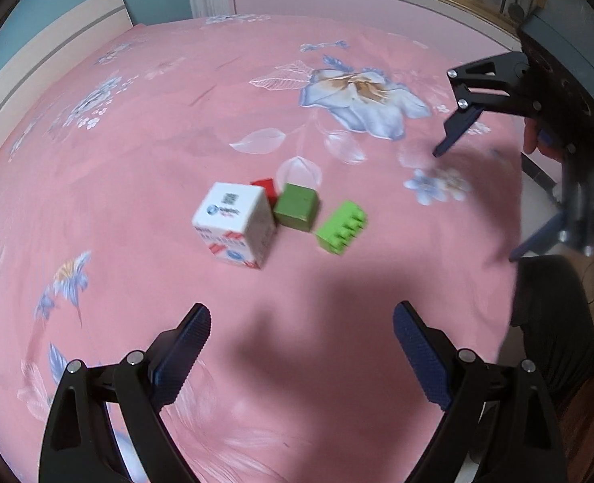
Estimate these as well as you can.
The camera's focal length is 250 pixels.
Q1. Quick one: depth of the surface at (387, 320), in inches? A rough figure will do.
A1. 6

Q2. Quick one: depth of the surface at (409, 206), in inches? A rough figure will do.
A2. 8

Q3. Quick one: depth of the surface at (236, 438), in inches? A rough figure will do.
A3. 5

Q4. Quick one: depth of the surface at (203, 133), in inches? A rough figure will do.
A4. 11

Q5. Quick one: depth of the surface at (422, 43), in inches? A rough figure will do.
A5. 18

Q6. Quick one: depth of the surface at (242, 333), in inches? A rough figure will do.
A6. 7

